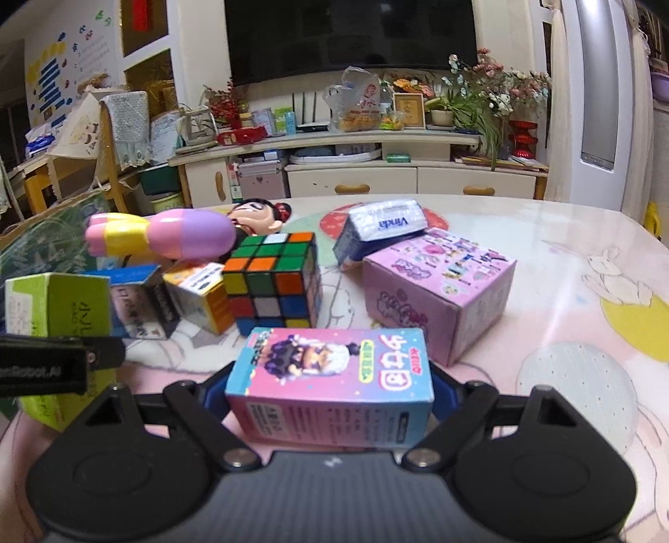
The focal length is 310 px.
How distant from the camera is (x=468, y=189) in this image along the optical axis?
42.94 inches

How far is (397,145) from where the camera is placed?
1104mm

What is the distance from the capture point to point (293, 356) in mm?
116

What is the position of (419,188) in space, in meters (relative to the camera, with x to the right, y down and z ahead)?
(0.329, -0.405, 1.128)

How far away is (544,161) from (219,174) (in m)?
1.448

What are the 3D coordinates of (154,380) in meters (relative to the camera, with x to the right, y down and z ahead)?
(-0.112, 0.055, 0.166)

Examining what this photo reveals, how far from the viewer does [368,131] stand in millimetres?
1105

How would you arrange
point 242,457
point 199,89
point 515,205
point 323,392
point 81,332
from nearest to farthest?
point 242,457, point 323,392, point 81,332, point 515,205, point 199,89

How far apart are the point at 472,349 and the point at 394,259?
0.070 meters

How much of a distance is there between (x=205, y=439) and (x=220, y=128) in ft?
5.013

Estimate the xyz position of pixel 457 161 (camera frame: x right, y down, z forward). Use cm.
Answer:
(48.8, -52.1, 108.5)

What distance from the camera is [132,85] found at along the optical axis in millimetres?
1252

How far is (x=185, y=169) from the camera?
125.8 centimetres

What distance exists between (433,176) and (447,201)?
2.777 ft

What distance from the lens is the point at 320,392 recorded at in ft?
0.331

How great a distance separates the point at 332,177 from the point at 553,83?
1039 millimetres

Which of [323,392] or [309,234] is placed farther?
[309,234]

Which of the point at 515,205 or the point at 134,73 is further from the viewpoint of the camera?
the point at 134,73

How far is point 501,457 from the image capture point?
50 mm

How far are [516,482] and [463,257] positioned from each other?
14.2 centimetres

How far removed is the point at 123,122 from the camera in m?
1.085

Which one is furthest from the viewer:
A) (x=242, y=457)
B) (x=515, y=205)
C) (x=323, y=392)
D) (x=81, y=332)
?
(x=515, y=205)

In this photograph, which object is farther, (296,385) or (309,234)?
(309,234)
